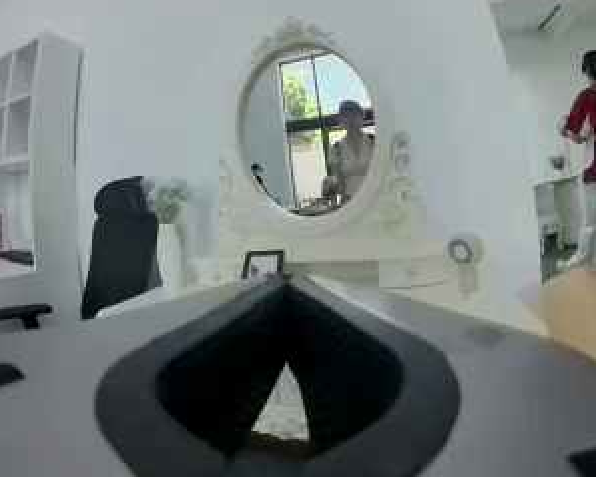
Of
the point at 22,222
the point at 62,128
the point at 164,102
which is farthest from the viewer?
the point at 22,222

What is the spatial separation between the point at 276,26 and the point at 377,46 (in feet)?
1.216

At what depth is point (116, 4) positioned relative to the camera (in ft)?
3.550

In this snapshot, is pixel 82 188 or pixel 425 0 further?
pixel 82 188

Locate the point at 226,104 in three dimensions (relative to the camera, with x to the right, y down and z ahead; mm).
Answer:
(-255, -456, 960)

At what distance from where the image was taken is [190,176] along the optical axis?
1.082m

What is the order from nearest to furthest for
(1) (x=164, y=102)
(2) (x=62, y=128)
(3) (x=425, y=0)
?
(3) (x=425, y=0) → (1) (x=164, y=102) → (2) (x=62, y=128)

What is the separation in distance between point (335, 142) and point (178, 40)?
79.4 cm

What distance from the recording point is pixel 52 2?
1.230 m

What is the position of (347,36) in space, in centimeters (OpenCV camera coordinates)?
(16.8, -62.6, 80.1)

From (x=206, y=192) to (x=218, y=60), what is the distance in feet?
1.643

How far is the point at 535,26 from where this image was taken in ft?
7.172

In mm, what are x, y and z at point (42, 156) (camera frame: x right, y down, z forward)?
(-1200, -296, 1125)

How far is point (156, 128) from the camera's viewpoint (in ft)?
3.619

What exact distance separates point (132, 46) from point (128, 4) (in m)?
0.273

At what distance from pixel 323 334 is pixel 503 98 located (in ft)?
3.200

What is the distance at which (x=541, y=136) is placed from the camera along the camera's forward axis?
2607mm

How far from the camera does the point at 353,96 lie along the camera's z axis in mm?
878

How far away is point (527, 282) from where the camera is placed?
0.824m

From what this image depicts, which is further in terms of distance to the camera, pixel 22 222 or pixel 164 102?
pixel 22 222

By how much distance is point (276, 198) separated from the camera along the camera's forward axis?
3.335ft

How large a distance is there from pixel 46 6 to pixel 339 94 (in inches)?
84.98

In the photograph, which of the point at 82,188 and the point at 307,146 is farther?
the point at 82,188
